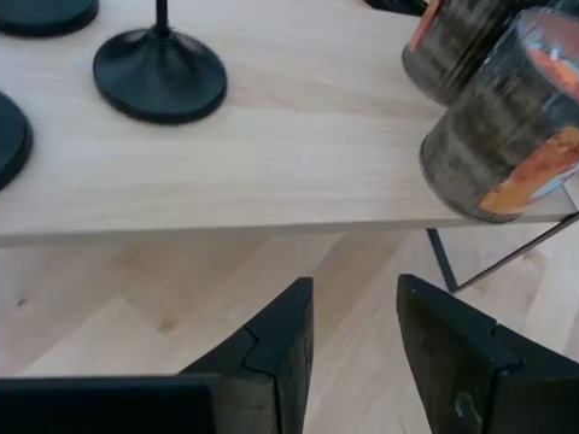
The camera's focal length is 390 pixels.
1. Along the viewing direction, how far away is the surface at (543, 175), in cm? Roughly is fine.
18 centimeters or so.
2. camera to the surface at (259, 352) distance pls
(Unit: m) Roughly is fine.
Looks like 0.06 meters.
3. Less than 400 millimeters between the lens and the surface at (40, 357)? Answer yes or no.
yes
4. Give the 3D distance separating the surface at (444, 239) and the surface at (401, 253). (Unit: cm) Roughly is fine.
Estimated: 6 centimeters.
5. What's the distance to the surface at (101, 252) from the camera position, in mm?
Around 314 millimeters.
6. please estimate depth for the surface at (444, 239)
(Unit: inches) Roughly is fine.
Roughly 16 inches from the viewpoint.
